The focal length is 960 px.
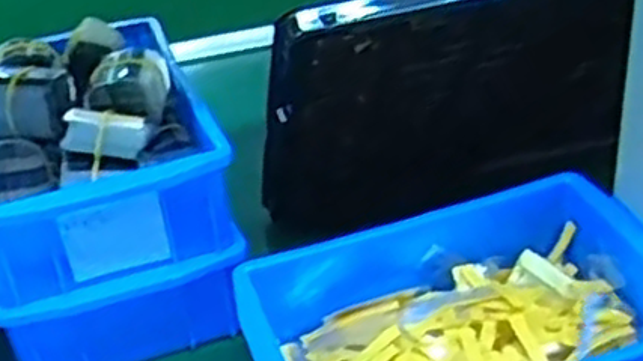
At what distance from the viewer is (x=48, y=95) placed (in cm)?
52.5

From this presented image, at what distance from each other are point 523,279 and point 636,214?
69mm

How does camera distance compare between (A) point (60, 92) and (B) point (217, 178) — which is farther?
(A) point (60, 92)

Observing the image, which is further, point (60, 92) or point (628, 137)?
point (60, 92)

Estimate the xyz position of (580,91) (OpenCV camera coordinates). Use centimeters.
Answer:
(16.8, -5.8, 62.4)

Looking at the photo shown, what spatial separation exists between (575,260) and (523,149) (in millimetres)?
223

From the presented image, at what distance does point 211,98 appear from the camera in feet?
2.415

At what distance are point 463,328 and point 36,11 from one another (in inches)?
27.63

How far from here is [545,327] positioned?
47.7 centimetres

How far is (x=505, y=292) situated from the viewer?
0.503m

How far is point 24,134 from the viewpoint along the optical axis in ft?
1.740

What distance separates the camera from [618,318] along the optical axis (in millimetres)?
473

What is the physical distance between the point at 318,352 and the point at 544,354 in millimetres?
112

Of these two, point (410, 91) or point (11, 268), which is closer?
point (11, 268)

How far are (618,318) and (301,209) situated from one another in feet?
0.726

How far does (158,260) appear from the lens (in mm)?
499

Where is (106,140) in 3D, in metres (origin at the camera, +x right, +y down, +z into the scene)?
(-0.110, -0.020, 0.494)

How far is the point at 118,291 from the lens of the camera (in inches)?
19.71

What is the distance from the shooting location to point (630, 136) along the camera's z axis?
0.483 m

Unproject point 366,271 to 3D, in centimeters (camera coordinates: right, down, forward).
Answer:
(2.5, 5.0, 53.0)

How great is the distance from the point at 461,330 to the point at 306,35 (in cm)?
17.0
